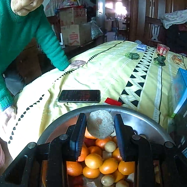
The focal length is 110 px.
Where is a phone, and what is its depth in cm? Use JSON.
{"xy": [79, 96], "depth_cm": 42.2}
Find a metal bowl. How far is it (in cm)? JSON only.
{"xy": [144, 121], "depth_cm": 25.5}
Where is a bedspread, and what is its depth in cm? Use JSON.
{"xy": [110, 73], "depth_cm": 57.7}
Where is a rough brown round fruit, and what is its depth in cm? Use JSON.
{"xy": [101, 126], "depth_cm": 11.3}
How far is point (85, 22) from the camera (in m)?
1.577
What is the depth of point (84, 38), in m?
1.574
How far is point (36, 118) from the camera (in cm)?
30.8
